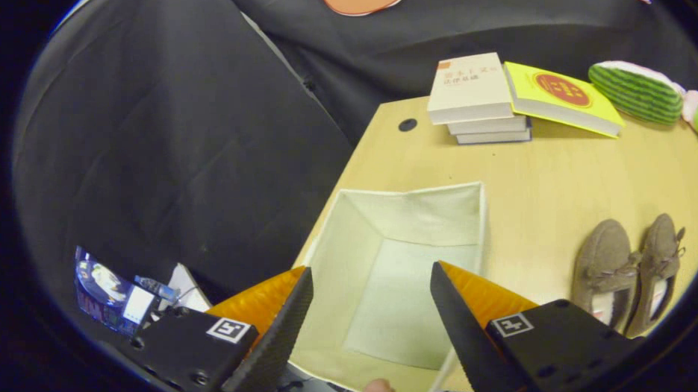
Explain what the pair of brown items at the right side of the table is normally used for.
They are shoes, normally worn on the feet for walking.

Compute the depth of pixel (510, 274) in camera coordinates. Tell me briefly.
Depth: 0.290 metres.

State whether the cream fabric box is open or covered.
The cream fabric box is open at the top.

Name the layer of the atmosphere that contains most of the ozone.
The stratosphere

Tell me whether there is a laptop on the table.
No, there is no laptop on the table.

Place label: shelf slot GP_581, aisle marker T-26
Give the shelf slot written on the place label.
GP_581

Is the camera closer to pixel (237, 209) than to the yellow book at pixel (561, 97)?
no

